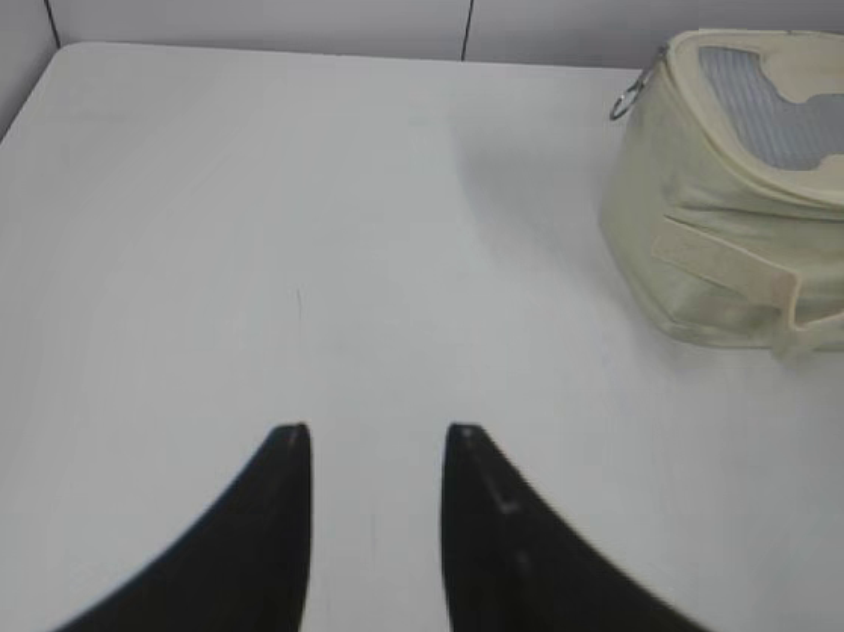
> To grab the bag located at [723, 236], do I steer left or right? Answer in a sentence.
From the hand's current position, the bag located at [723, 236] is to the right.
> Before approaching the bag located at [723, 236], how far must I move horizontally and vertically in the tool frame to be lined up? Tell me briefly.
It's 0.205 m to the right and 0.061 m down.
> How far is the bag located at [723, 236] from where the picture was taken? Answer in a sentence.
The bag located at [723, 236] lies at roughly 0.433 m from the camera.
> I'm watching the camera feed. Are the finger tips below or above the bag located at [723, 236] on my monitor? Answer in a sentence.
The finger tips appear below the bag located at [723, 236] in the picture.
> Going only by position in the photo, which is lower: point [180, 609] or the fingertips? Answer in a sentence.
In the photo, point [180, 609] appears lower than the fingertips.
